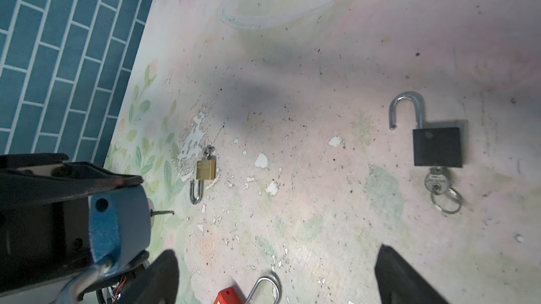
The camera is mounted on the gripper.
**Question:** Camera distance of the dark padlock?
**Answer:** 196 mm

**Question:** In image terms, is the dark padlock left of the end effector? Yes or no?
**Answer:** No

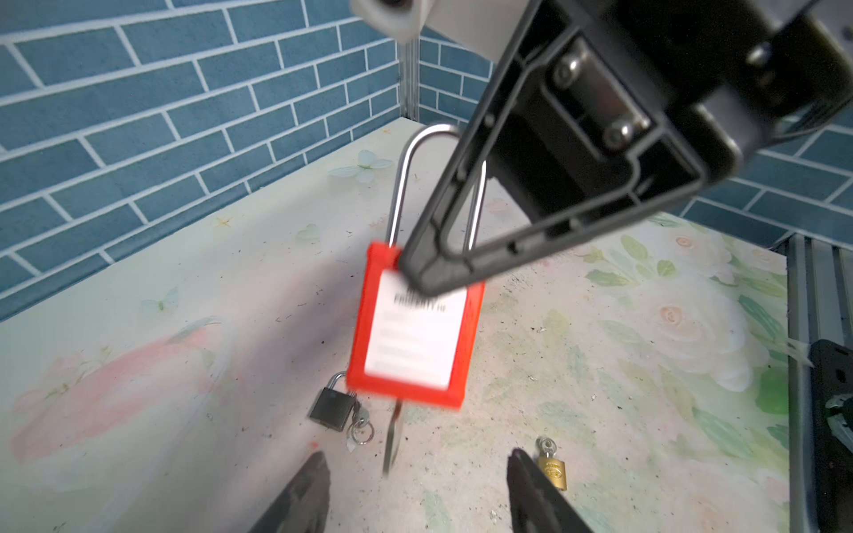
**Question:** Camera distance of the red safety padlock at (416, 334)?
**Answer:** 91 mm

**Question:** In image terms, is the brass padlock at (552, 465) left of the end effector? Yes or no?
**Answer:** No

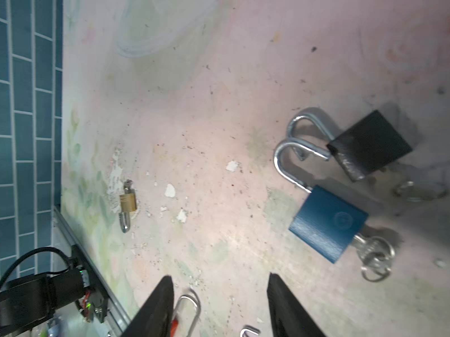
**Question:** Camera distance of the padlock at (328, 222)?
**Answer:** 126 mm

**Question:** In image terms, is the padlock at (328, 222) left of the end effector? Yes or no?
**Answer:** No

